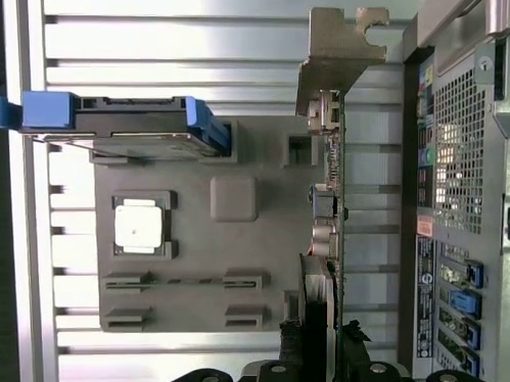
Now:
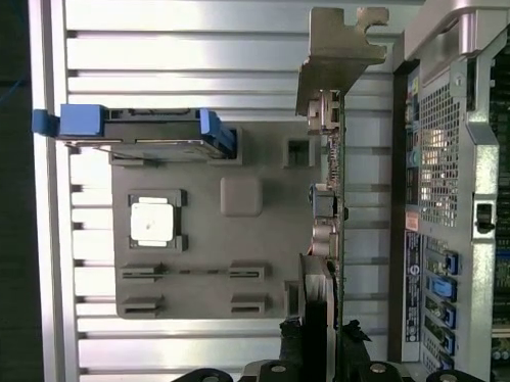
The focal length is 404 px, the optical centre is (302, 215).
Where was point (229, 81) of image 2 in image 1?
[224, 71]
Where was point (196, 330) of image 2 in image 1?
[188, 344]
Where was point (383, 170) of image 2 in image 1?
[392, 169]
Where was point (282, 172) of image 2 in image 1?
[281, 171]
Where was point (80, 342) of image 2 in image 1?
[60, 358]
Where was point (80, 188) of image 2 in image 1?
[60, 189]
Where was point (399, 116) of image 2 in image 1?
[410, 110]
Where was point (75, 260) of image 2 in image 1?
[54, 269]
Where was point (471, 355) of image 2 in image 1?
[500, 380]
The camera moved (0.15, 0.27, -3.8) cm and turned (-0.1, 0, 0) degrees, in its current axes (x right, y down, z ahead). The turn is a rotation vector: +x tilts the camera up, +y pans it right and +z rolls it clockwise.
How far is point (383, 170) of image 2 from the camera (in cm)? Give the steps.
Same point in image 1: (392, 169)
Lens distortion: small
With the camera's turn undone = (392, 169) rotated by (0.1, 0, 0) degrees = (392, 168)
Shift in x = 392 - 383 = 9 px, too small to triangulate
Depth by eye ≈ 43.4 cm
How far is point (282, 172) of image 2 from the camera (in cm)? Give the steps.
Same point in image 1: (281, 171)
Lens distortion: small
With the camera's turn undone = (281, 171) rotated by (0.1, 0, 0) degrees = (281, 170)
Shift in y = 170 - 172 = -2 px, too small to triangulate
Depth by eye ≈ 42.4 cm
